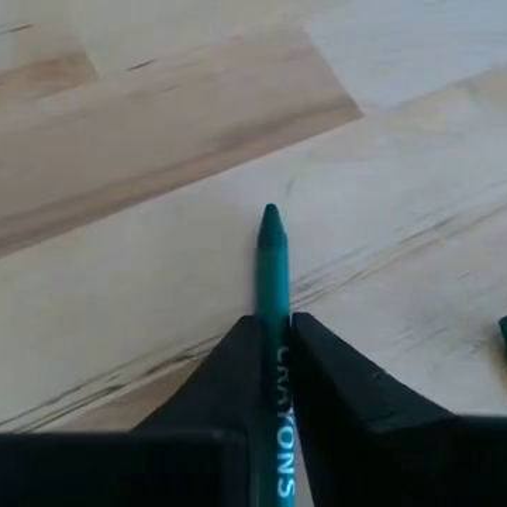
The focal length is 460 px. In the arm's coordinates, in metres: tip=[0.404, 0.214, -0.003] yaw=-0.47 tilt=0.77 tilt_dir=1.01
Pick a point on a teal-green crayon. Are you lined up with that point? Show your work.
Teal-green crayon: at (272, 268)
Going straight down, the gripper lands at: (269, 336)
Offset right in the picture ≈ 0.001 m
Offset up in the picture ≈ 0.016 m
Picture right, in the arm's axes = (cos(yaw), sin(yaw)) = (cos(-0.47), sin(-0.47)) = (0.892, -0.453)
Picture up, in the arm's axes = (-sin(yaw), cos(yaw)) = (0.453, 0.892)
Move = offset right * picture right + offset up * picture up = 0.001 * (0.892, -0.453) + 0.016 * (0.453, 0.892) = (0.008, 0.014) m
Target = tip + move = (0.404, 0.214) + (0.008, 0.014) = (0.412, 0.228) m
Length of the move = sqrt(0.008^2 + 0.014^2) = 0.016 m
Lined up (within 0.02 m)? 0.016 < 0.02, so yes
